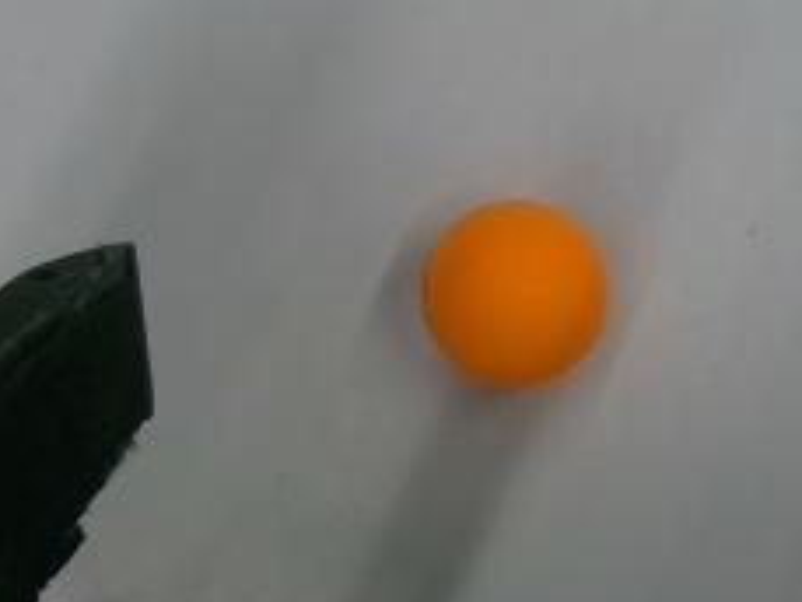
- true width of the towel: Not in frame.
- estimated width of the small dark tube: Small dark tube not found.
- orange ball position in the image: column 516, row 288
